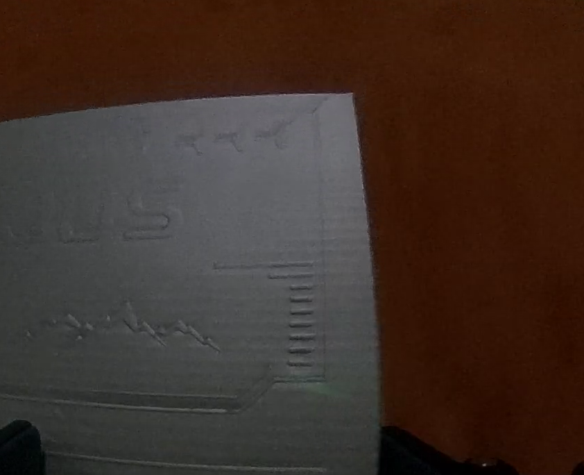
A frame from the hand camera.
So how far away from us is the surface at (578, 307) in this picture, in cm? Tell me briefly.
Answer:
The depth of the surface at (578, 307) is 32.3 cm.
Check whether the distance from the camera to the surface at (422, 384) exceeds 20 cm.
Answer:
Yep.
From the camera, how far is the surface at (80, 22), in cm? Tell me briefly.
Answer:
From the lens, the surface at (80, 22) is about 51.8 cm away.
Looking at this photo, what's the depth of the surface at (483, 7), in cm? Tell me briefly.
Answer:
The camera sees the surface at (483, 7) at a depth of 61.0 cm.
